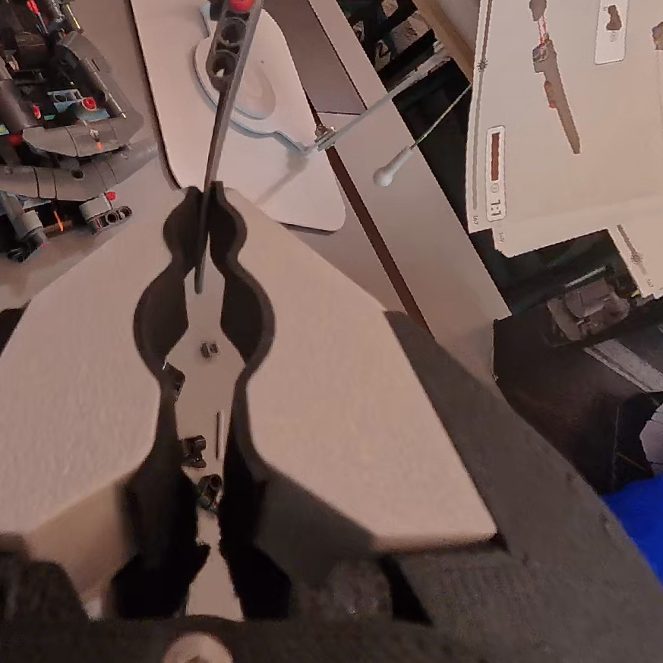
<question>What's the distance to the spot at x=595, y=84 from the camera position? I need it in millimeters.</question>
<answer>327 mm</answer>
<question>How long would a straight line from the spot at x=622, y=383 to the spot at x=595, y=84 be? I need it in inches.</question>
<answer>10.0 in</answer>
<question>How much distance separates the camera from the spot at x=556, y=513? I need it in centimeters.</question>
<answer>7.6 cm</answer>
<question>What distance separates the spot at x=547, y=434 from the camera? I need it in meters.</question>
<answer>0.553 m</answer>
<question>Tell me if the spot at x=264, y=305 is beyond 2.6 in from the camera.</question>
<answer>yes</answer>
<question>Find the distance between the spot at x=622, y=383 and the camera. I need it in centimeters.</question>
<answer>51.2 cm</answer>
